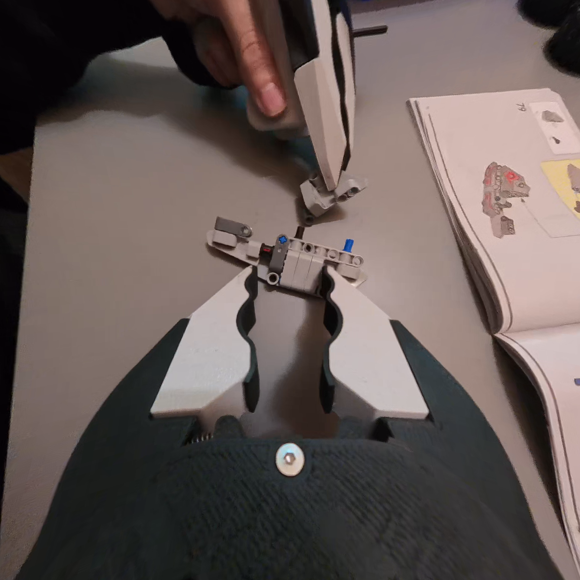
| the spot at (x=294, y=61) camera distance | 12.4 centimetres |
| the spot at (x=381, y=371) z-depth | 7.3 centimetres |
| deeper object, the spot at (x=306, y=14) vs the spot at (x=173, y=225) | the spot at (x=173, y=225) |
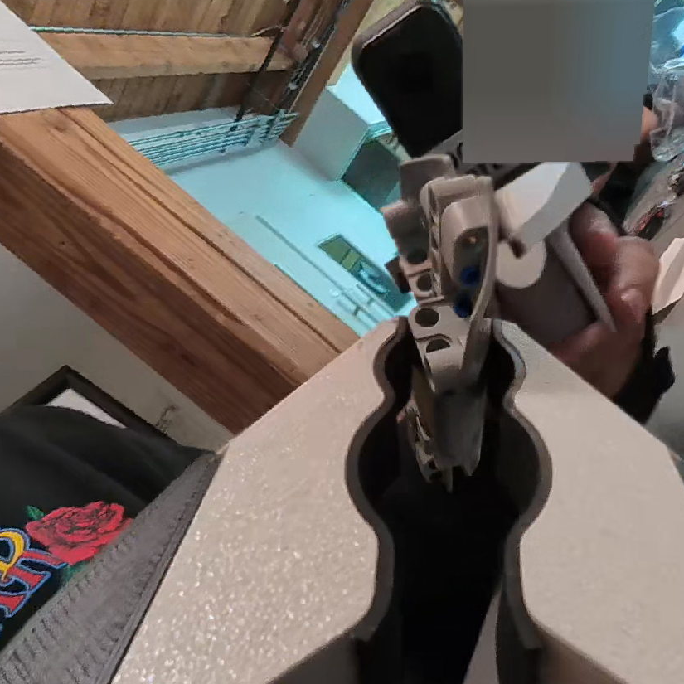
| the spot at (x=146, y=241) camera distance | 96.1 centimetres |
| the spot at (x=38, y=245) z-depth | 103.0 centimetres |
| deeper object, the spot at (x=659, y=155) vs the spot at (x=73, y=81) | the spot at (x=73, y=81) |
